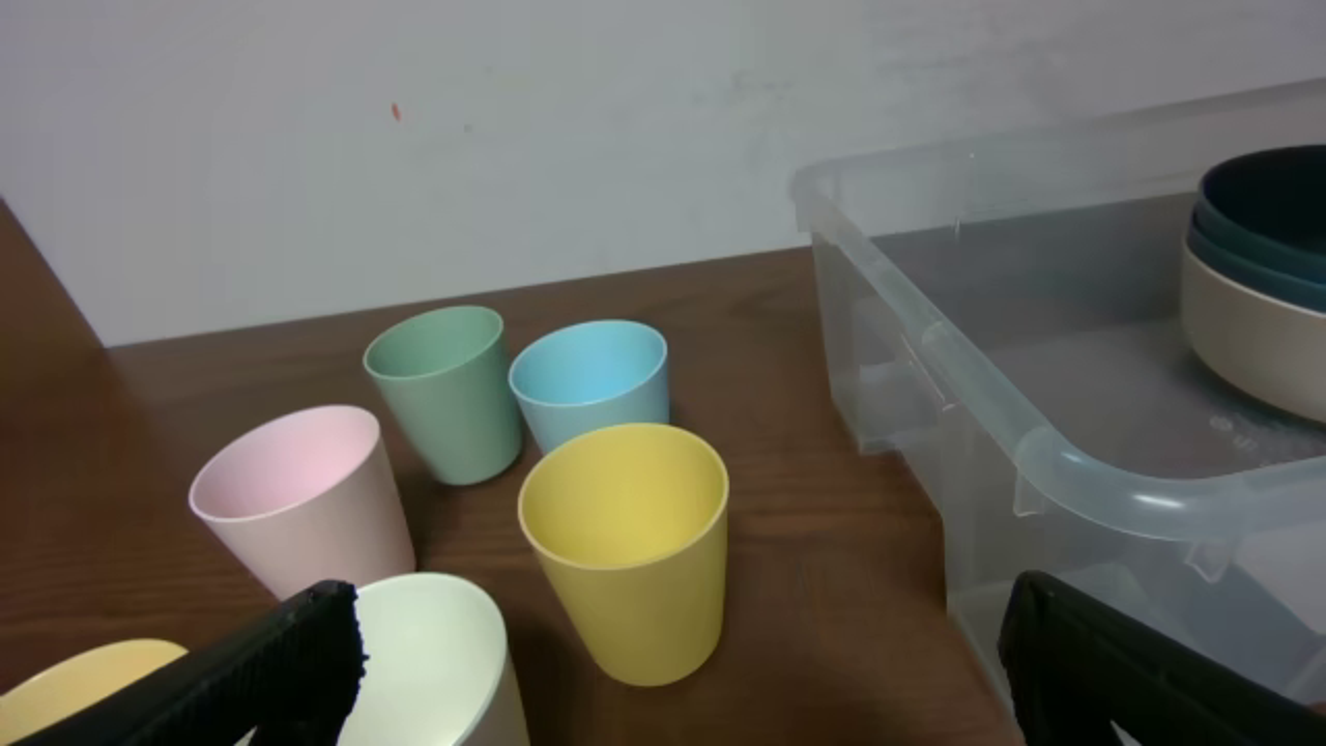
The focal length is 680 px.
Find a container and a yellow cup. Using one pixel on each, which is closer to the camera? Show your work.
Container: pixel (1115, 475), depth ~ 14.8 cm
Yellow cup: pixel (624, 496), depth ~ 28.5 cm
Depths: 14.8 < 28.5
Closer: container
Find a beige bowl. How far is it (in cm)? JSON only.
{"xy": [1254, 334], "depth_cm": 30.5}
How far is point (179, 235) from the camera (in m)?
0.578
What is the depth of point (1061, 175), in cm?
36.7
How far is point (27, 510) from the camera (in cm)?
42.4
